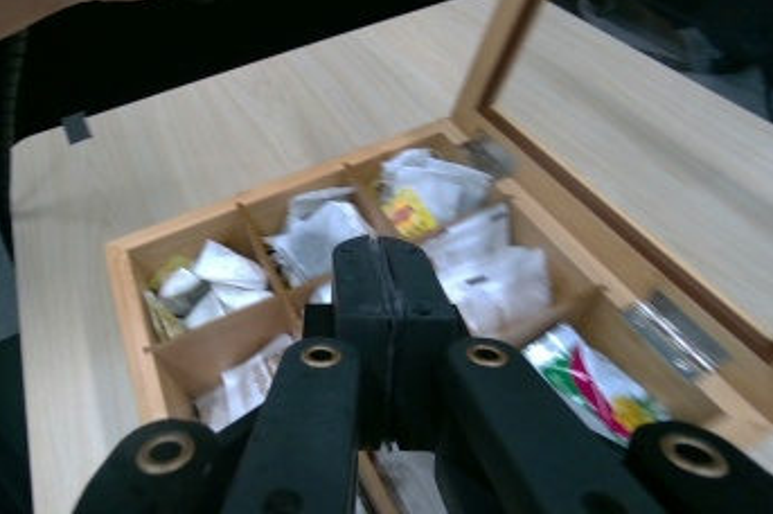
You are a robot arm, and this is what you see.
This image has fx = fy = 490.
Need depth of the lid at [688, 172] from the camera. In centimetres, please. I'd say 38.0 cm.
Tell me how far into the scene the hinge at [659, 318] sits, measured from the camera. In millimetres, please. Roughly 222 mm from the viewpoint.
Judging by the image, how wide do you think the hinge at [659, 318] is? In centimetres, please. My estimate is 2.0 cm.
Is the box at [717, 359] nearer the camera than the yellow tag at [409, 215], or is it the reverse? the box
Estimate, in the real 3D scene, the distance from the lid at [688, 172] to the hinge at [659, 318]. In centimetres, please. Approximately 22.3 cm.
